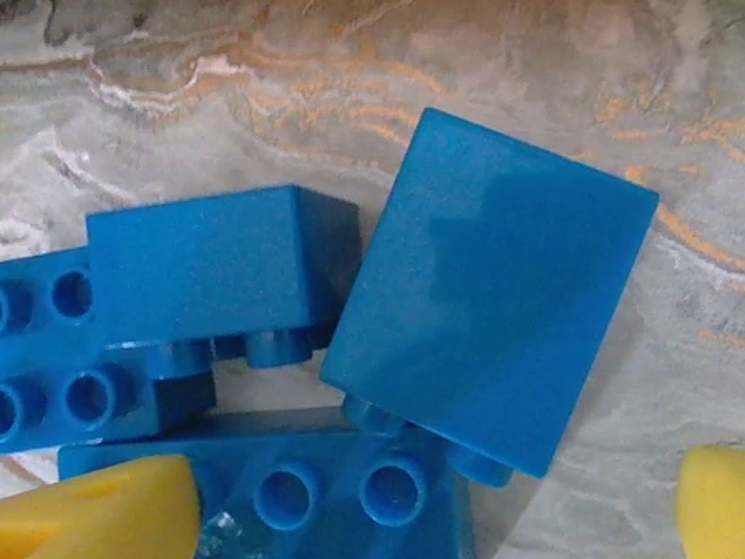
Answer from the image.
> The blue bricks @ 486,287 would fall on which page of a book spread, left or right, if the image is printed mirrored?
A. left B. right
A. left
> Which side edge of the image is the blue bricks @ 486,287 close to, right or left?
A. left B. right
B. right
